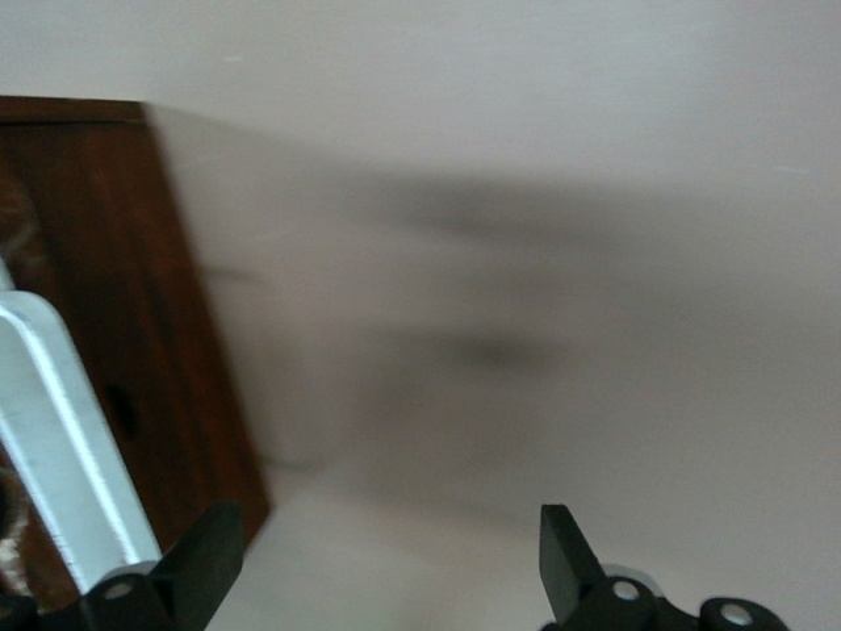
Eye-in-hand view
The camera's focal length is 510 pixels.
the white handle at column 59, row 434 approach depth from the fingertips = 3.2 inches
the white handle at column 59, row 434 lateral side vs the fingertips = Left
